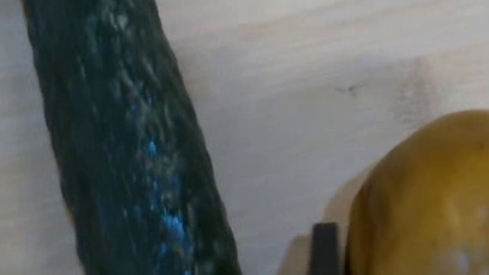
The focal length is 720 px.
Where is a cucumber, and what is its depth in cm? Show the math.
Pixel: (154, 238)
Opposite edges: (48, 127), (186, 94)
Apparent span = sqrt((186 - 48)^2 + (127 - 94)^2) = 142 px
Physical span: about 3.8 cm
Distance from the camera = focal length * physical span / apparent span = 720 * 3.8 / 142 = 19.3 cm
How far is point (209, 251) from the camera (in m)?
0.181
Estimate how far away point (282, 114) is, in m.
0.225
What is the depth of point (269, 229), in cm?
21.6
